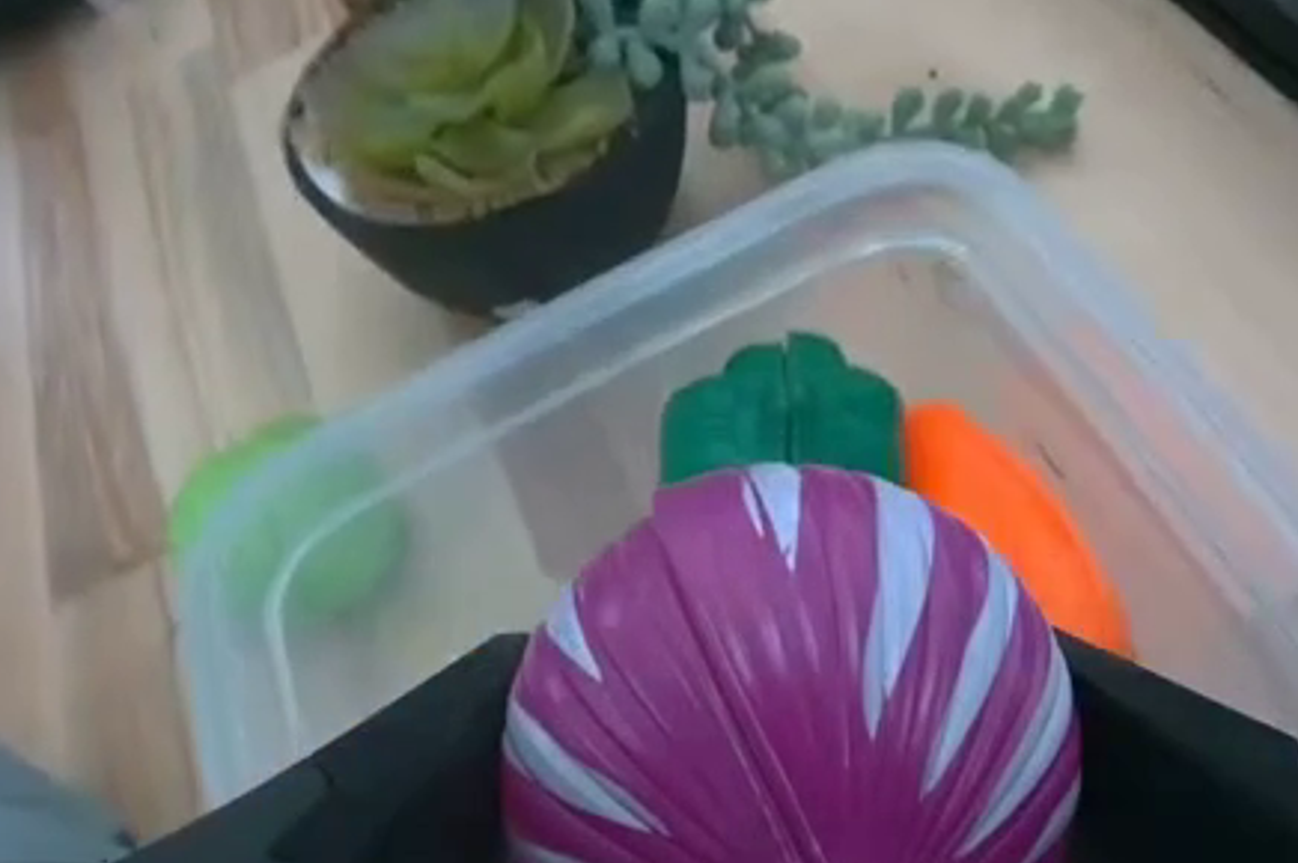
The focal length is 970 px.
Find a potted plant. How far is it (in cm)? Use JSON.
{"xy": [483, 132], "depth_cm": 20.6}
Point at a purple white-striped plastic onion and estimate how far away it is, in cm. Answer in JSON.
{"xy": [793, 766], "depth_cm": 7.1}
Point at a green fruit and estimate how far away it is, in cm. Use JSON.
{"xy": [251, 578], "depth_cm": 17.6}
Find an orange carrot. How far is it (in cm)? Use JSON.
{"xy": [966, 468], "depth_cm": 18.5}
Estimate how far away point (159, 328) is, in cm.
30.4
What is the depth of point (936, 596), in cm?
7.6
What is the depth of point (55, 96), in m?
0.38
